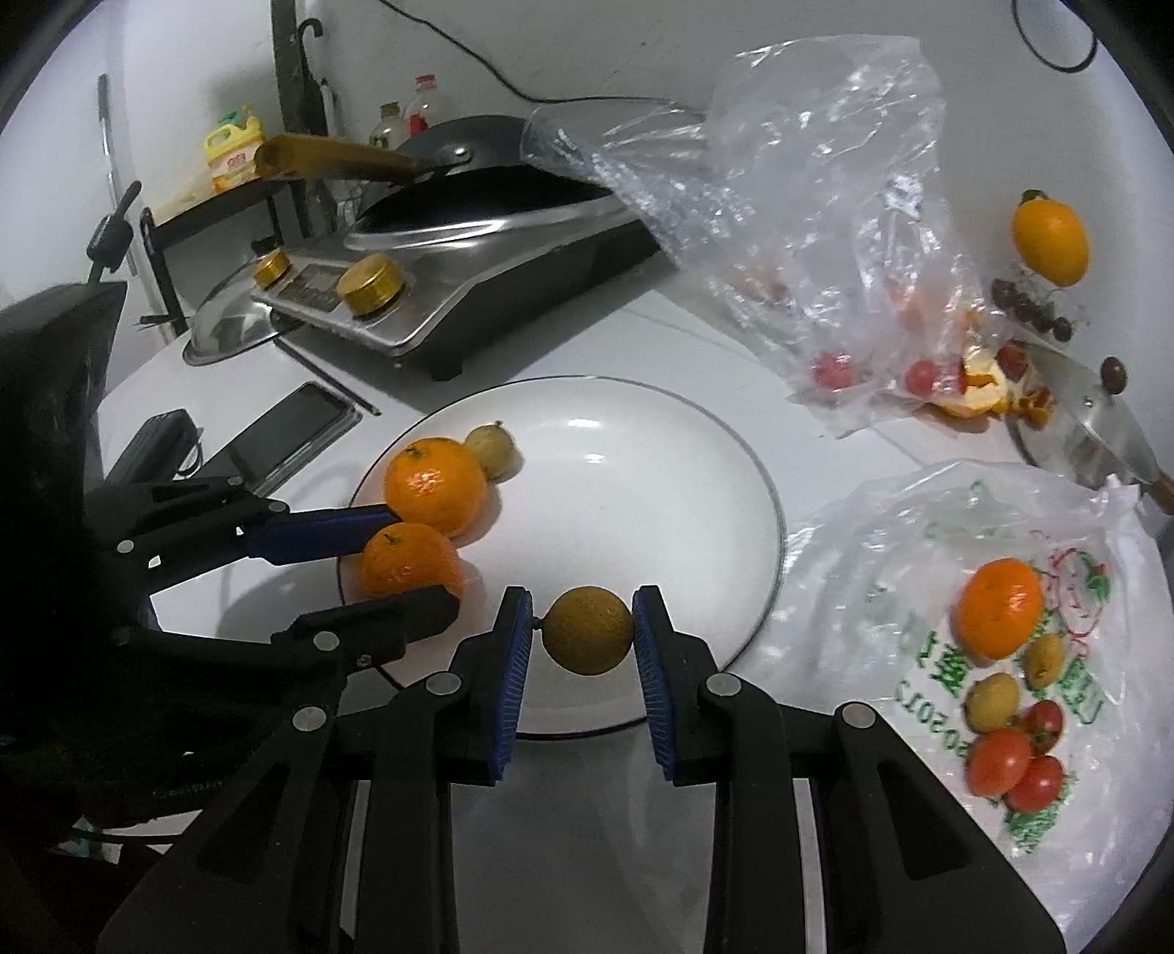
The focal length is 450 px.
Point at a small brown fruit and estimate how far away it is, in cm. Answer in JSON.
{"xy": [588, 629], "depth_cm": 11.0}
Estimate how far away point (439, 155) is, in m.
0.342
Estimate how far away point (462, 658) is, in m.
0.089
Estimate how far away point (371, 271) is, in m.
0.218
